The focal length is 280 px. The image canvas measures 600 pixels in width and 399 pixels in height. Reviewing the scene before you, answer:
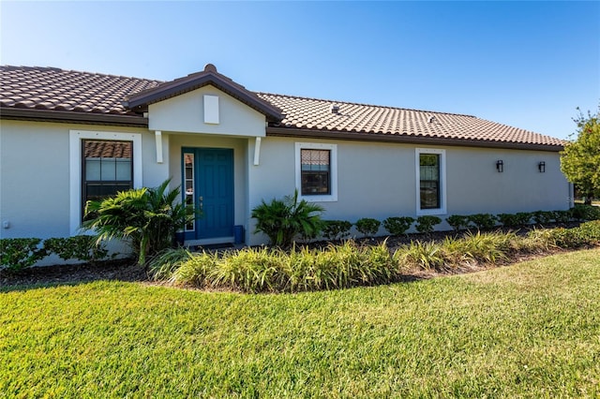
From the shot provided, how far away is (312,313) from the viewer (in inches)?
150

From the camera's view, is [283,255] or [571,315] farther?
[283,255]

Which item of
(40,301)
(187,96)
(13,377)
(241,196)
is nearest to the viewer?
(13,377)

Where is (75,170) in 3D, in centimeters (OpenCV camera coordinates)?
(-509, -65, 627)

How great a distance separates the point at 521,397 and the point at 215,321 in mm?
3209

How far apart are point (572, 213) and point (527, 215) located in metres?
2.74

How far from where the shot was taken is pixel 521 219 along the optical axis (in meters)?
10.4

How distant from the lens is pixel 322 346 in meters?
3.04

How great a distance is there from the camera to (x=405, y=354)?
114 inches

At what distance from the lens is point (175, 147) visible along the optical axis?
25.3 ft

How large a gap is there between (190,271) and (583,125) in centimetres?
1308

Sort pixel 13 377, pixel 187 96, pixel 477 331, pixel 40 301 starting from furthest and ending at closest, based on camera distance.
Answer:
pixel 187 96
pixel 40 301
pixel 477 331
pixel 13 377

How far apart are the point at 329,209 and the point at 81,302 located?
6.23 meters

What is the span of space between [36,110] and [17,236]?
2737mm

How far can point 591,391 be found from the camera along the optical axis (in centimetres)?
238

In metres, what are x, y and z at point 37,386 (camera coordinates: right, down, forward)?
(-2.28, 1.63, 2.41)

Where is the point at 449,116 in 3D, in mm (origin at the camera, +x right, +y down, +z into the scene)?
(7993, -4435, 14797)

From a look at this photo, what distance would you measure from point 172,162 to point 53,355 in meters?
5.63

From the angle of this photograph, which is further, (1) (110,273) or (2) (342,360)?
(1) (110,273)

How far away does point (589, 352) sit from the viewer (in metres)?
2.91

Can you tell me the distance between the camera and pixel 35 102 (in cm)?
589

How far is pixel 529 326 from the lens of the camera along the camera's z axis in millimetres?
3443

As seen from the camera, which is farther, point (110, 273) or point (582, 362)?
point (110, 273)
